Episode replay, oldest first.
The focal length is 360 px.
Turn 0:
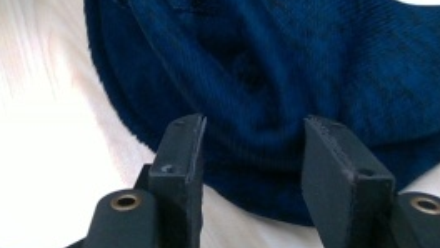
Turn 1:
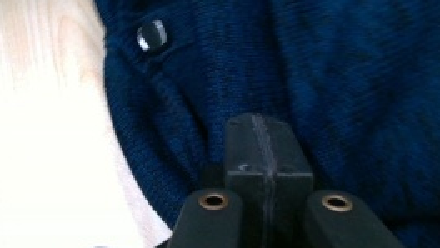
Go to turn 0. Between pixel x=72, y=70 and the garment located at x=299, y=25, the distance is 130 millimetres.
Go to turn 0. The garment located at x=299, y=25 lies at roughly 135 millimetres from the camera.
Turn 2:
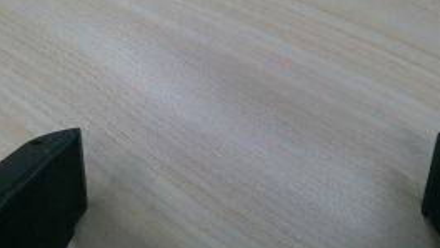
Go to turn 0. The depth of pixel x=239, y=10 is 127 millimetres.
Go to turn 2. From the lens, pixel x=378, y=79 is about 118 millimetres away.
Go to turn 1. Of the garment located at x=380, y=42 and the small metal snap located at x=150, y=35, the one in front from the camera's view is the garment.
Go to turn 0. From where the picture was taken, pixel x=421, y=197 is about 70 millimetres away.
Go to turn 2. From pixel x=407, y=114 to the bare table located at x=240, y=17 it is 64 millimetres.
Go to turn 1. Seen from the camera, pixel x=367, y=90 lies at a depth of 129 millimetres.
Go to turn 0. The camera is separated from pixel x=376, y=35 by 148 millimetres.
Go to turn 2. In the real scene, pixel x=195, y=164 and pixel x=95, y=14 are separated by 68 millimetres, point to point.
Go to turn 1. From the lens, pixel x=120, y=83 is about 160 millimetres away.
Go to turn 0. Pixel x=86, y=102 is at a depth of 189 millimetres.
